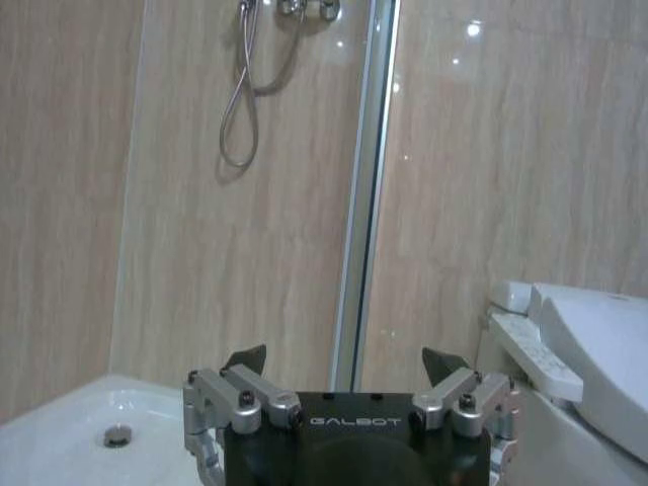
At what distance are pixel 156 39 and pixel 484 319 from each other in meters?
1.295

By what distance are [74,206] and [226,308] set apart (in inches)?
19.03

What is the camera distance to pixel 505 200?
105.3cm

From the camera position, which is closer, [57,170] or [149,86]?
[57,170]

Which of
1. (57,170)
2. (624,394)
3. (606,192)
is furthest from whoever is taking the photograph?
(606,192)

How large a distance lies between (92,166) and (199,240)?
0.345 metres

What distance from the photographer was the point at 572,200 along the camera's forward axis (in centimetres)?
103.9

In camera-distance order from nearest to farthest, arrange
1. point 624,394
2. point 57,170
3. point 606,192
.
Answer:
1. point 624,394
2. point 57,170
3. point 606,192

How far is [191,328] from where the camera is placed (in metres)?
1.108

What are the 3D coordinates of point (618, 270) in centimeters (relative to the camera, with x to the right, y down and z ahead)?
(89.3, 6.6, 102.2)

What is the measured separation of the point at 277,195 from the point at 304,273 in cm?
21.2

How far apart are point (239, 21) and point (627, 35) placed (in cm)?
124.0

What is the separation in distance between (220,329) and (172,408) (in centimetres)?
23.5

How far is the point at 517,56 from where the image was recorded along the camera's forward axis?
3.491ft

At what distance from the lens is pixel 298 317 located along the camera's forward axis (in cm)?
109.0

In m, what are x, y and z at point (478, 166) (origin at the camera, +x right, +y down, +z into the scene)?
(0.478, -0.184, 1.062)

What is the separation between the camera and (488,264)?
1.050 metres

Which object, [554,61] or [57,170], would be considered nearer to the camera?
[57,170]

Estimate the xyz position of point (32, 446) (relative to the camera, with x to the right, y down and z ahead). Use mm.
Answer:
(-739, 381, 823)

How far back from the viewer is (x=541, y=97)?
3.464 ft

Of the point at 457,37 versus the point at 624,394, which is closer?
the point at 624,394

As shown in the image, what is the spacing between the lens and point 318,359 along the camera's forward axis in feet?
3.560

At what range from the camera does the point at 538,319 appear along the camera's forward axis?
2.564 ft
